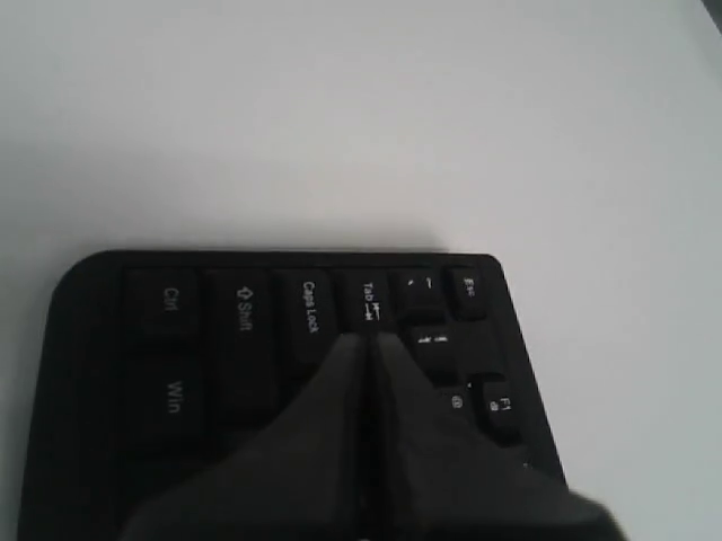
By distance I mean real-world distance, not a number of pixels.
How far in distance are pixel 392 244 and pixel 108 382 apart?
0.106 metres

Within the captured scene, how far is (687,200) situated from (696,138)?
0.181 ft

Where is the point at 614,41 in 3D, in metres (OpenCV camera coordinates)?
(0.152, -0.123, 0.335)

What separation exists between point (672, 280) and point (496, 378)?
144 millimetres

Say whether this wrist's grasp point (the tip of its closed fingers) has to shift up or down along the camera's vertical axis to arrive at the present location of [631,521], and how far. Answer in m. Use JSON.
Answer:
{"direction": "down", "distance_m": 0.063}

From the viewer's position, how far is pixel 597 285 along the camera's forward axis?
0.242m

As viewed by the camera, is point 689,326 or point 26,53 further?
point 689,326

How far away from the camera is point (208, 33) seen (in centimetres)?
20.6

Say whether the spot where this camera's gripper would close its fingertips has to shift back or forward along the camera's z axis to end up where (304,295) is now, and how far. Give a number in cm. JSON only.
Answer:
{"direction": "forward", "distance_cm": 3.7}

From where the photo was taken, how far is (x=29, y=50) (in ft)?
0.568

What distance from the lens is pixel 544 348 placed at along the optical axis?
214mm

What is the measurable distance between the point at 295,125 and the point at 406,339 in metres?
0.092

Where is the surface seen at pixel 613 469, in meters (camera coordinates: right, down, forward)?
(0.092, 0.081, 0.204)

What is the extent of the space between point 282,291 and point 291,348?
1.7 centimetres

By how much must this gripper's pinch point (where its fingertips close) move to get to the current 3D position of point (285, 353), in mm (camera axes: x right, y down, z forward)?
(-21, -5, 28)

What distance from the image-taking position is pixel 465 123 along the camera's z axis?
0.248 metres

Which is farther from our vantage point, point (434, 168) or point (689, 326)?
point (689, 326)

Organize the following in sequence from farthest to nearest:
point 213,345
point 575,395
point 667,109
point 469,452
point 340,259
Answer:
1. point 667,109
2. point 575,395
3. point 340,259
4. point 213,345
5. point 469,452

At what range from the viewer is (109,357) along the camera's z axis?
0.133 m

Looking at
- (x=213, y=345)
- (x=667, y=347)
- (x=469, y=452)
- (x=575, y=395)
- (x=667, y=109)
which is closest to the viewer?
(x=469, y=452)

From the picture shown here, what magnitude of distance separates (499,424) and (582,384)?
6.7 centimetres

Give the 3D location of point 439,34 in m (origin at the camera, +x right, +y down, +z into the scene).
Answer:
(0.038, -0.101, 0.266)

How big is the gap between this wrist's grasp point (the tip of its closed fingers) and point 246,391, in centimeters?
3.6

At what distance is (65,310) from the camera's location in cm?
13.6

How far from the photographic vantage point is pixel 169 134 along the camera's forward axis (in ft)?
0.597

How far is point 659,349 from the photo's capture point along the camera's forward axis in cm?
24.2

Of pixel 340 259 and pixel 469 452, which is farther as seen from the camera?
pixel 340 259
